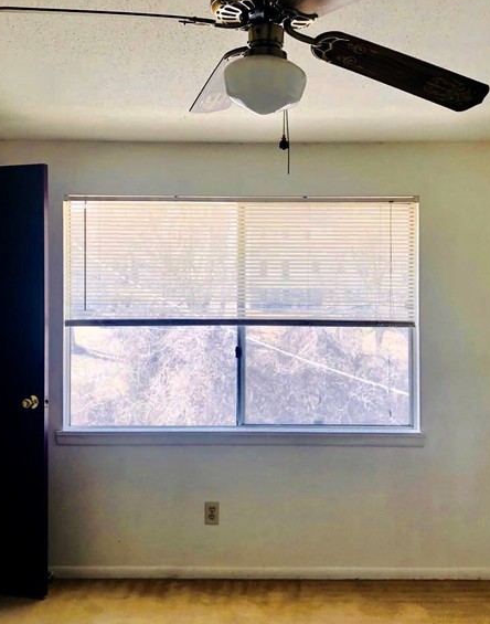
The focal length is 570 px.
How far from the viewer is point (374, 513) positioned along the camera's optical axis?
3.09 meters

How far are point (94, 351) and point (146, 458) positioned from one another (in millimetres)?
659

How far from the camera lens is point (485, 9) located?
5.98 ft

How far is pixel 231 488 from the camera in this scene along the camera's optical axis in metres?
3.11

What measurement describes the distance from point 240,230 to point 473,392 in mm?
1561

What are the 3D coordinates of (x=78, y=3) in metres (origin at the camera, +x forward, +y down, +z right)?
(1.80, -0.94, -0.51)

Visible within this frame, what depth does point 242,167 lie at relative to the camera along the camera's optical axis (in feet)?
10.5

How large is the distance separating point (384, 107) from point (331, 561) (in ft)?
7.65

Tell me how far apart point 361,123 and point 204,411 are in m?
1.71

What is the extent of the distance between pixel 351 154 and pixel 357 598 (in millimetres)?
2331

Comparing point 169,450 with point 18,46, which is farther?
point 169,450

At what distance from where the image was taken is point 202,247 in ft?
10.4

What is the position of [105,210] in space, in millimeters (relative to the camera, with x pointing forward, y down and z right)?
(3186, -555, -768)

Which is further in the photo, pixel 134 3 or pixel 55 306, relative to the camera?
pixel 55 306

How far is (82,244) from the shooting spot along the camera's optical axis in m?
3.17

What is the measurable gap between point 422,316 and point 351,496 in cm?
106

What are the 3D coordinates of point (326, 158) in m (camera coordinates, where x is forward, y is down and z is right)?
(3.19, -0.84, 0.44)

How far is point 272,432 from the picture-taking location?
3096mm

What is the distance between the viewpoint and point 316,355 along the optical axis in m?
3.17

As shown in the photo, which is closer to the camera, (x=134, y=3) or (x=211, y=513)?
(x=134, y=3)

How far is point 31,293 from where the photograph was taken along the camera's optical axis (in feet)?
9.44
